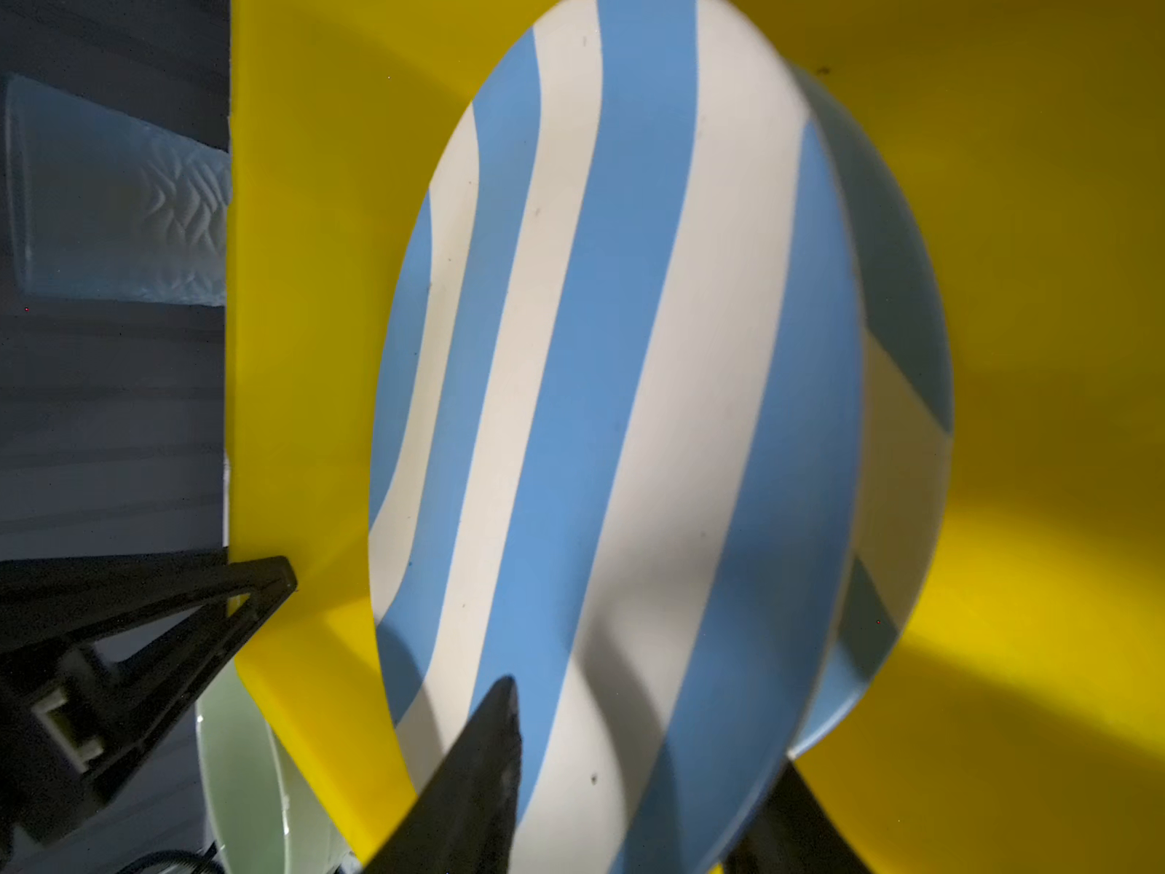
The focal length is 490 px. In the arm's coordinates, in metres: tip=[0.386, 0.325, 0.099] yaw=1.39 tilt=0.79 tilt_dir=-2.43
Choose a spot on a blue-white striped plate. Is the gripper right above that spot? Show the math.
Blue-white striped plate: pixel (630, 395)
Spot straight below the gripper: (611, 706)
Offset right in the image ≈ 0.005 m
Offset up in the image ≈ 0.055 m
Image right, in the arm's axes = (cos(yaw), sin(yaw)) = (cos(1.39), sin(1.39)) = (0.180, 0.984)
Image up, in the arm's axes = (-sin(yaw), cos(yaw)) = (-0.984, 0.180)
Move = offset right × image right + offset up × image up = 0.005 × (0.180, 0.984) + 0.055 × (-0.984, 0.180) = (-0.053, 0.015) m
Target = tip + move = (0.386, 0.325) + (-0.053, 0.015) = (0.333, 0.340) m
Distance to move = √((-0.053)² + 0.015²) = 0.055 m
Lined up (within 0.02 m)? 0.055 ≥ 0.02, so no
